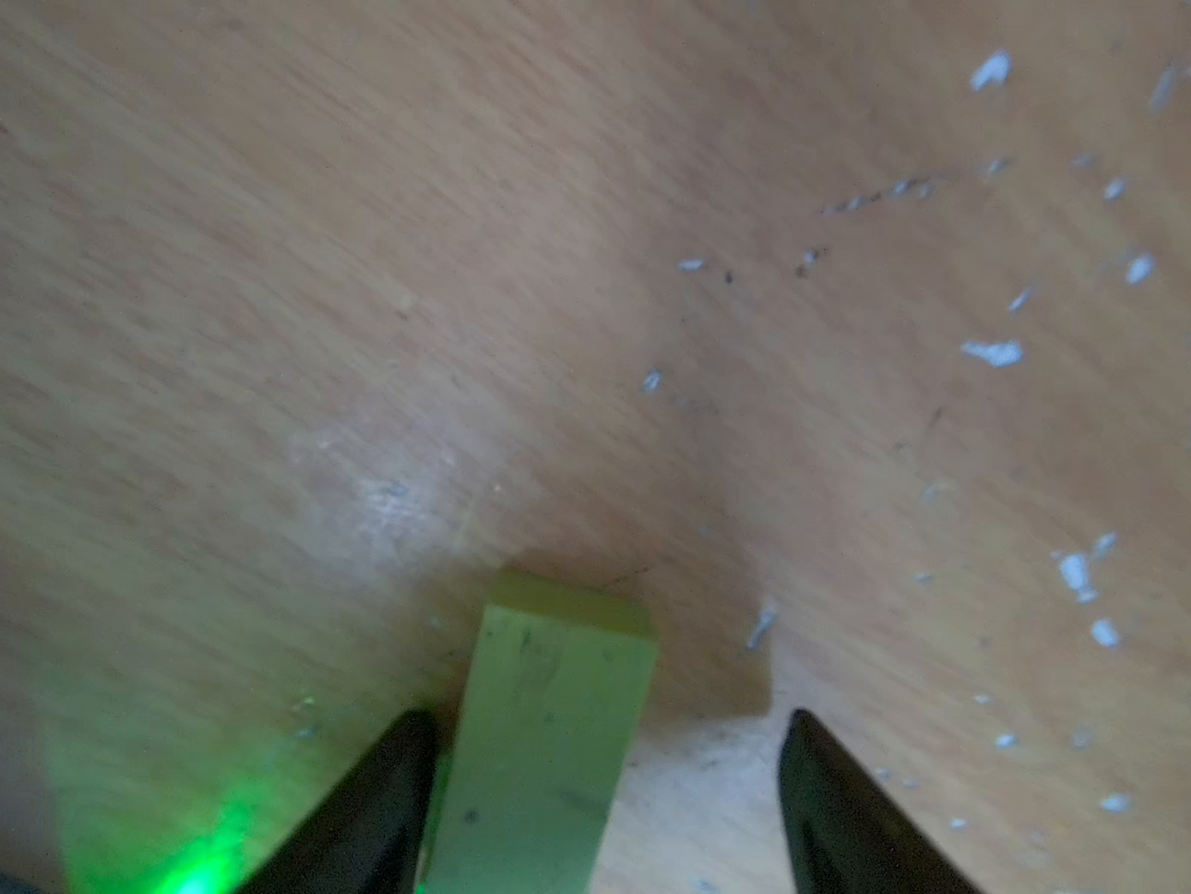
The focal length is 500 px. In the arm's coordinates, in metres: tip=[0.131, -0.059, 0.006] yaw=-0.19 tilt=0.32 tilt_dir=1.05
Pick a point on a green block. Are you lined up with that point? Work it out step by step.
Green block: pixel (560, 672)
Spot straight below the gripper: (595, 736)
Error right in the image ≈ -0.007 m
Error up in the image ≈ 0.020 m
Image right, in the arm's axes = (cos(yaw), sin(yaw)) = (cos(-0.19), sin(-0.19)) = (0.982, -0.189)
Image up, in the arm's axes = (-sin(yaw), cos(yaw)) = (0.189, 0.982)
Move = error right × image right + error up × image up = -0.007 × (0.982, -0.189) + 0.020 × (0.189, 0.982) = (-0.003, 0.021) m
Target = tip + move = (0.131, -0.059) + (-0.003, 0.021) = (0.128, -0.038) m
Length of the move = √((-0.003)² + 0.021²) = 0.021 m
Lined up (within 0.02 m)? 0.021 ≥ 0.02, so no
